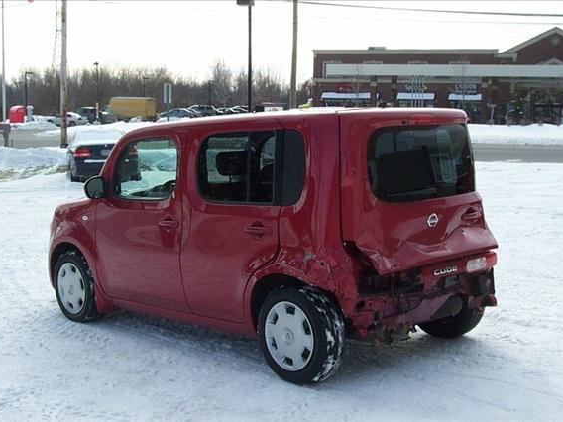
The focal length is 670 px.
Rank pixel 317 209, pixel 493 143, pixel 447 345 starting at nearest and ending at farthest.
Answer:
pixel 317 209, pixel 447 345, pixel 493 143

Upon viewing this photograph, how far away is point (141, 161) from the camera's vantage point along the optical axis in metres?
5.42

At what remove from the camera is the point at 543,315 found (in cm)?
547

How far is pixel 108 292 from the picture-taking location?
5507 mm

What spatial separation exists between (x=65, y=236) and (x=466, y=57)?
59945mm

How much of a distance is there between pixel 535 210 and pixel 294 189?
745cm

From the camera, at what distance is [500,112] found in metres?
58.8

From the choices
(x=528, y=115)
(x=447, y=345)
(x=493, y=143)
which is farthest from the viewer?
(x=528, y=115)

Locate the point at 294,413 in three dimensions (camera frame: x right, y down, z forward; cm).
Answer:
(8, 117, 385)

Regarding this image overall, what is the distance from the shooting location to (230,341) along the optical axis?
517 cm

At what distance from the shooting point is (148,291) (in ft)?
16.9

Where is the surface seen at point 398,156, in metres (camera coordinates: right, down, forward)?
(0.75, -0.35, 4.25)

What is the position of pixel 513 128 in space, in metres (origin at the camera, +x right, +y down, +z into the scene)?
(16.12, -5.74, 46.46)

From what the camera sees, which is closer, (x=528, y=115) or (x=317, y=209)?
(x=317, y=209)

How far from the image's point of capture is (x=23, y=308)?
6203 mm

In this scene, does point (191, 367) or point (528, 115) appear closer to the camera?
point (191, 367)

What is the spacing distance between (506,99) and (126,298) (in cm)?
5768

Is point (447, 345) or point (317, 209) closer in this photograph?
point (317, 209)

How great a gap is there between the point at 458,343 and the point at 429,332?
261mm

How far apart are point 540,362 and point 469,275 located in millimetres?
743

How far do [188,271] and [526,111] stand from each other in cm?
5606

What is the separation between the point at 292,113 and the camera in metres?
4.36

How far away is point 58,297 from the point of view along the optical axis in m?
5.94
